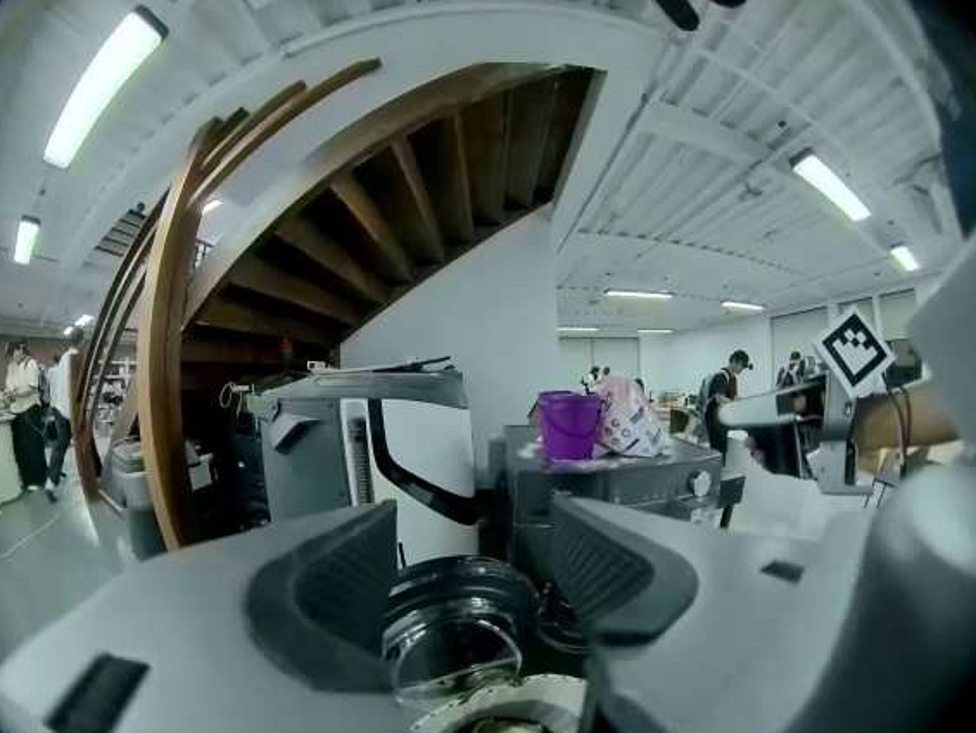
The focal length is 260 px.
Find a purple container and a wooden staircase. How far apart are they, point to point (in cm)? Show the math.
Purple container: pixel (569, 417), depth ~ 60.7 cm
Wooden staircase: pixel (434, 172), depth ~ 110.3 cm
Difference across the image ~ 119.3 cm
Depth difference = 110.3 - 60.7 = 49.6 cm
Total distance = sqrt(difference across the image**2 + depth difference**2) = sqrt(119.3**2 + 49.6**2) = 129.2 cm
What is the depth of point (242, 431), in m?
1.199
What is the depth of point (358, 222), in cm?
103.9
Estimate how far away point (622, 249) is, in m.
2.710
